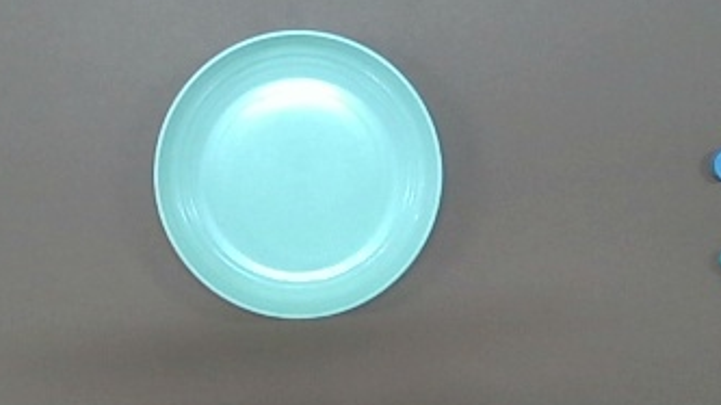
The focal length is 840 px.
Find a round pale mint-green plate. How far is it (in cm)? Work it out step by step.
Pixel: (299, 154)
Edges: (154, 174), (442, 174)
Size in pixels = 442 − 154 = 288 px
Physical size ≈ 19.8 cm
Depth = focal length × physical size ÷ size in pixels = 840 × 19.8 ÷ 288 = 57.8 cm
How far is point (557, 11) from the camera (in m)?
0.585
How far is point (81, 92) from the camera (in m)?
0.593
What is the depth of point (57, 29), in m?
0.587
